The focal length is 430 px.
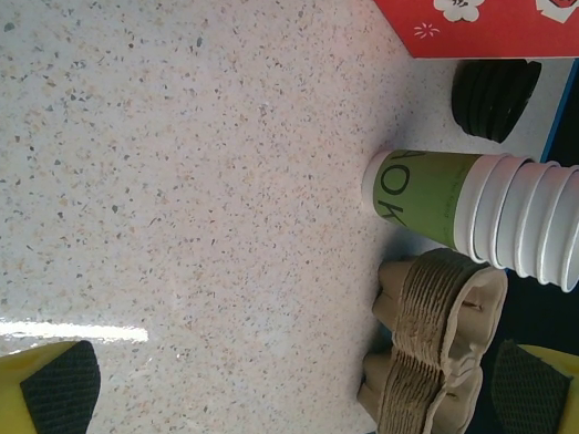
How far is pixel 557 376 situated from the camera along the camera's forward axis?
73 millimetres

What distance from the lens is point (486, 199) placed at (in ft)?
1.005

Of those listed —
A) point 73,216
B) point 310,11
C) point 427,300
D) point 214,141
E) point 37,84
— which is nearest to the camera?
point 37,84

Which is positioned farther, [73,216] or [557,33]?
[557,33]

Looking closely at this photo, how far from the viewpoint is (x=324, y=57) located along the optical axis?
1.044 feet

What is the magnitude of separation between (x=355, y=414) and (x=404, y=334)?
0.148 meters

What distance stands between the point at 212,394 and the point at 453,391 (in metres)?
0.283

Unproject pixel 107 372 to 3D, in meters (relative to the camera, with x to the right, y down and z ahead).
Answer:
(-0.108, 0.093, 0.257)

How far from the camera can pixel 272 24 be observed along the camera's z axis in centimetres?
27.7

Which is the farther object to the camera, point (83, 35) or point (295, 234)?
point (295, 234)

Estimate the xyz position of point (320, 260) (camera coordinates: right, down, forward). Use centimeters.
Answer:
(2.7, 3.8, 37.8)

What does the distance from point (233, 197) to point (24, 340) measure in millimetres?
143

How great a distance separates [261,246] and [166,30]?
0.160m

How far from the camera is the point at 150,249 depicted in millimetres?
256

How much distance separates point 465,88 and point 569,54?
0.485 ft

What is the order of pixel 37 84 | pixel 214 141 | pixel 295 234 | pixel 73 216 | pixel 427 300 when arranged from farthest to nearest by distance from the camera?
pixel 427 300 > pixel 295 234 > pixel 214 141 > pixel 73 216 > pixel 37 84

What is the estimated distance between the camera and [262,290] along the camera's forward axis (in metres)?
0.335

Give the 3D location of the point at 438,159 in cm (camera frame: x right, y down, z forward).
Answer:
(12.2, -4.7, 35.1)

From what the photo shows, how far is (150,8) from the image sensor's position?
0.718 feet

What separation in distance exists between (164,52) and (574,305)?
80.2 centimetres

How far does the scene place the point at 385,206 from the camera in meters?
0.378

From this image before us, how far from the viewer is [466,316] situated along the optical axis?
0.449 meters

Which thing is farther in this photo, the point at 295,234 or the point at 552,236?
the point at 295,234
